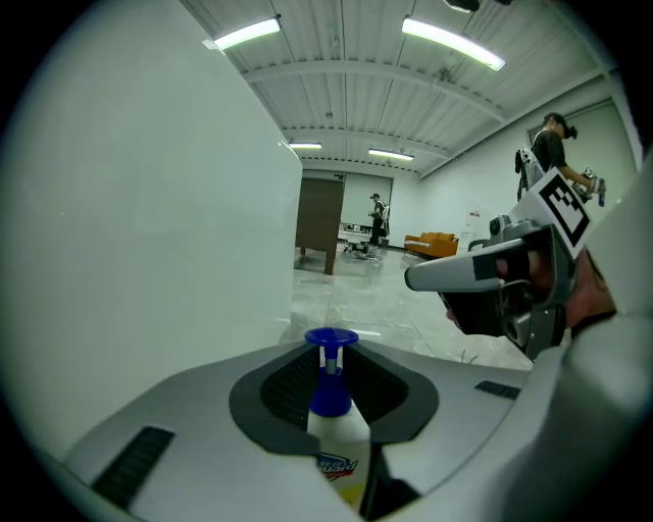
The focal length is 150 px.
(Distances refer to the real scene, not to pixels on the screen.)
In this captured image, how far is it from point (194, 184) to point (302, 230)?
1.123 m

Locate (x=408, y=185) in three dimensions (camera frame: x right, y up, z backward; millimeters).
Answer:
(2568, 2499, -4338)

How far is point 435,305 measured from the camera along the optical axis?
87.0 centimetres

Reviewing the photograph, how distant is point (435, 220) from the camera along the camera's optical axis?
384.1cm

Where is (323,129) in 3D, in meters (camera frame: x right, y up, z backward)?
(-0.119, 3.329, -3.164)

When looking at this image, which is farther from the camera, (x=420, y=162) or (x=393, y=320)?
(x=420, y=162)

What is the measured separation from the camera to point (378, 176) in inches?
175.38

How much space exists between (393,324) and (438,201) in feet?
15.228

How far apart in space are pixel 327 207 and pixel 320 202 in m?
0.064

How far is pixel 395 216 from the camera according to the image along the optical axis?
4635mm

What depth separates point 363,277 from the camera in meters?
1.327

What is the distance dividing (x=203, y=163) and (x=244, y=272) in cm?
17.6

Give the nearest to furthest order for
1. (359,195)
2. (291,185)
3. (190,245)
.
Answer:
(190,245), (291,185), (359,195)

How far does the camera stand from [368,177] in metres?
4.495

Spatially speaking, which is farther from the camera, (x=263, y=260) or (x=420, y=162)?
(x=420, y=162)

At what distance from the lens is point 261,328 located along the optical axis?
13.15 inches

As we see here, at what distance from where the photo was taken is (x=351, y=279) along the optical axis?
122.8 centimetres

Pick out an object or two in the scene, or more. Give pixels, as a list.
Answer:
- white bottle (339, 449)
- bathtub wall (143, 225)
